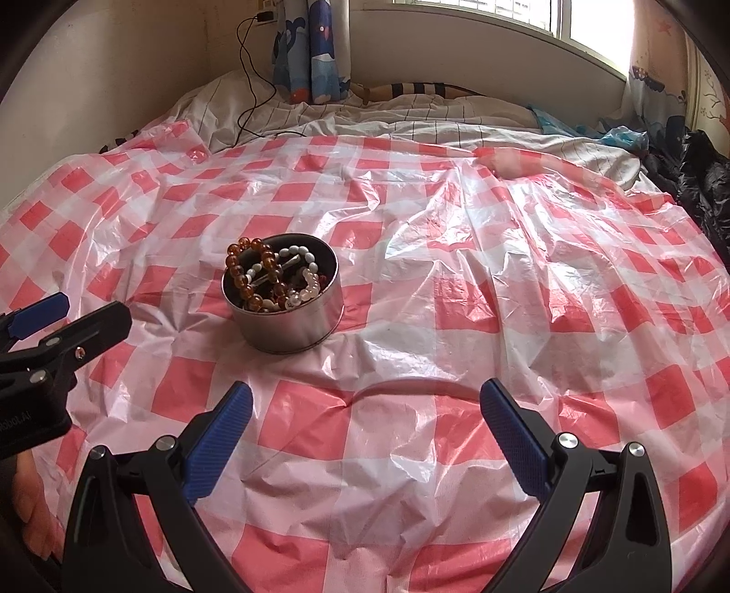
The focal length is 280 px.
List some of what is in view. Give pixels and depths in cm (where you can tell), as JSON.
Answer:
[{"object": "amber bead bracelet", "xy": [243, 269]}, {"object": "white bead bracelet", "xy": [303, 284]}, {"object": "red-checked plastic sheet", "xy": [456, 255], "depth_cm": 27.3}]

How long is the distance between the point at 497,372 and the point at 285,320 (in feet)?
0.521

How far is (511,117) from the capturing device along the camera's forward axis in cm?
65.1

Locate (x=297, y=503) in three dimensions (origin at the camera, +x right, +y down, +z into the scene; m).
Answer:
(-0.040, 0.113, 0.129)

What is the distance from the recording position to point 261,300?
20.7cm

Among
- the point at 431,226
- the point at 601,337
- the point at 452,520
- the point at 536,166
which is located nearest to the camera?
the point at 452,520

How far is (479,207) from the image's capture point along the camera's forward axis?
13.41 inches

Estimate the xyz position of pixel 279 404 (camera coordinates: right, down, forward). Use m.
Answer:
(-0.058, 0.065, 0.173)

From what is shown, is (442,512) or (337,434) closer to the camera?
(442,512)

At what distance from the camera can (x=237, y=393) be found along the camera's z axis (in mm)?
98

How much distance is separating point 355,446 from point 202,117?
0.794m

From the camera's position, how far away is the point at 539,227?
312 mm

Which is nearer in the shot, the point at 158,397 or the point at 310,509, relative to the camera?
the point at 310,509

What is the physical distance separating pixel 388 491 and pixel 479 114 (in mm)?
916

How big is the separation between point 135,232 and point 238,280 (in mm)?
301

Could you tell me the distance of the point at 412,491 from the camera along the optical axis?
12.4 cm

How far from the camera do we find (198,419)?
7.7cm

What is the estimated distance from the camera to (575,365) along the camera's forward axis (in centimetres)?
18.6
